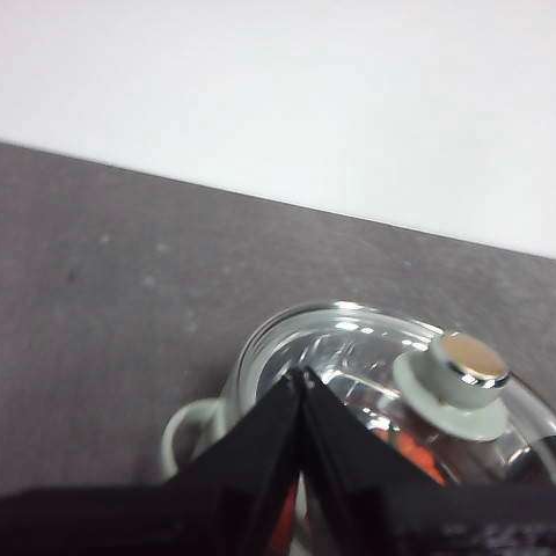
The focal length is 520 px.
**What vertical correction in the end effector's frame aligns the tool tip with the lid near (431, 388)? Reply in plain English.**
The gripper's vertical error to the lid near (431, 388), expressed in its own frame, is 8.6 cm down.

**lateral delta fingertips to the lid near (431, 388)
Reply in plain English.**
Measured sideways from the fingers, the position of the lid near (431, 388) is 7.2 cm right.

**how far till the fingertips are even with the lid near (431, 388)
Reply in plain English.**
Measured along the approach axis, the fingertips are short of the lid near (431, 388) by 13.4 cm.

